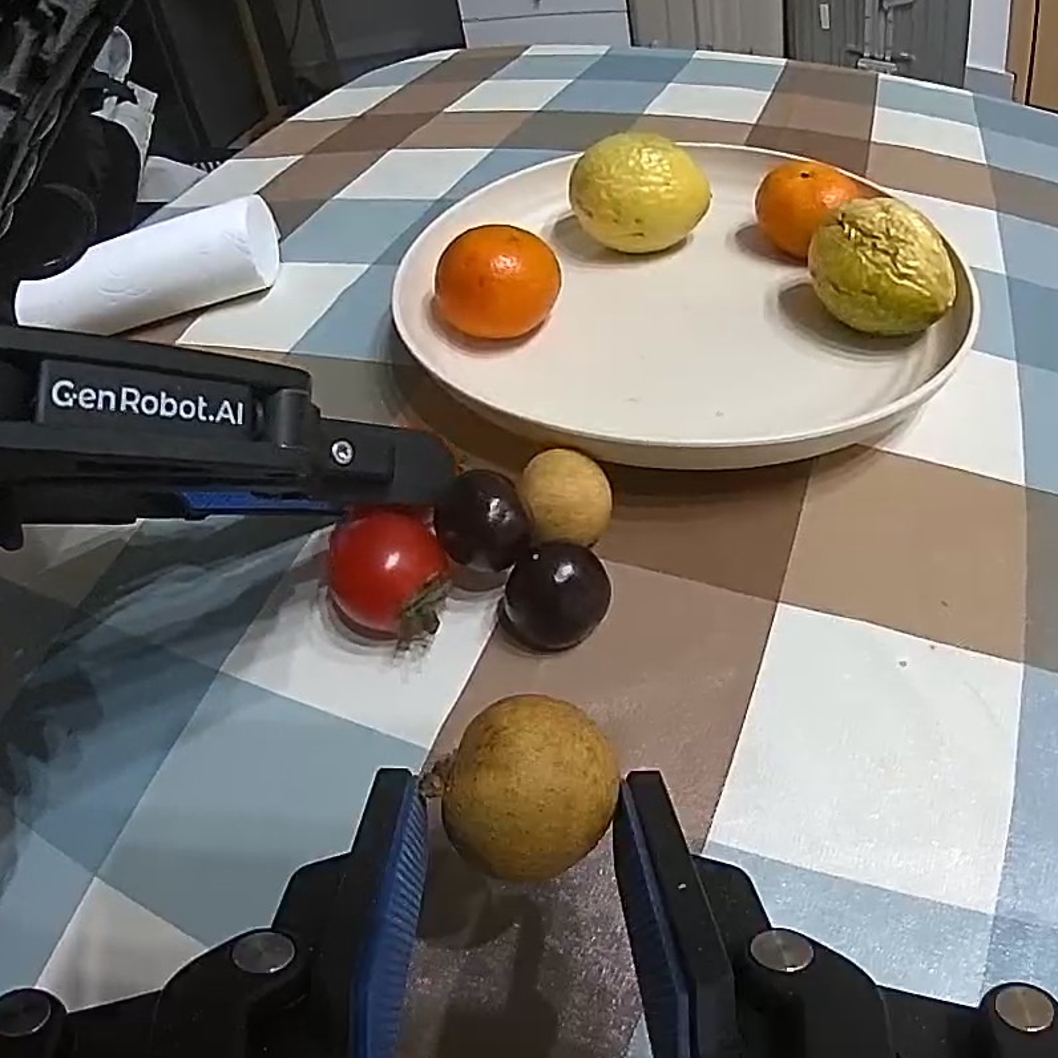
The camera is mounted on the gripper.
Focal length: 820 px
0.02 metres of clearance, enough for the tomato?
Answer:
No
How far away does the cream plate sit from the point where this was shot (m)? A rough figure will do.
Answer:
The cream plate sits about 0.26 metres away.
